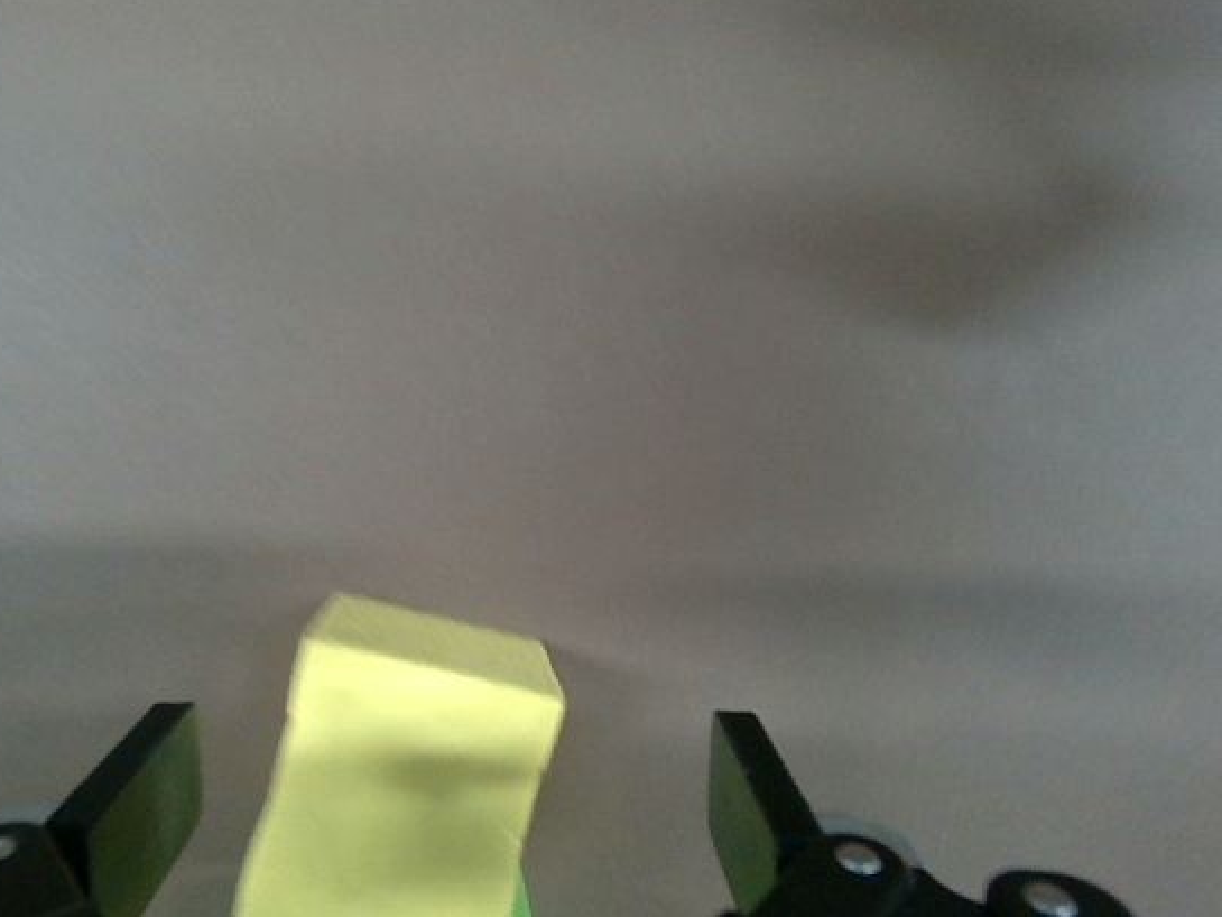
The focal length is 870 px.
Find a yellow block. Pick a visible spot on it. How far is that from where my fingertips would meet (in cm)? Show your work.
Where the fingertips would meet: pixel (457, 755), depth ≈ 16.4 cm
Yellow block: pixel (422, 729), depth ≈ 18.9 cm
Ahead = object depth − fingertip depth = 18.9 − 16.4 = 2.5 cm
Right of the fingertips ≈ -0.9 cm
Down from the fingertips ≈ 0.4 cm
Total distance = √(ahead² + right² + down²) = √(2.5² + (-0.9)² + 0.4²) = 2.7 cm
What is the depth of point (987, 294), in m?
0.26
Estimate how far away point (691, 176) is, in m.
0.25
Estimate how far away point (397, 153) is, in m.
0.25
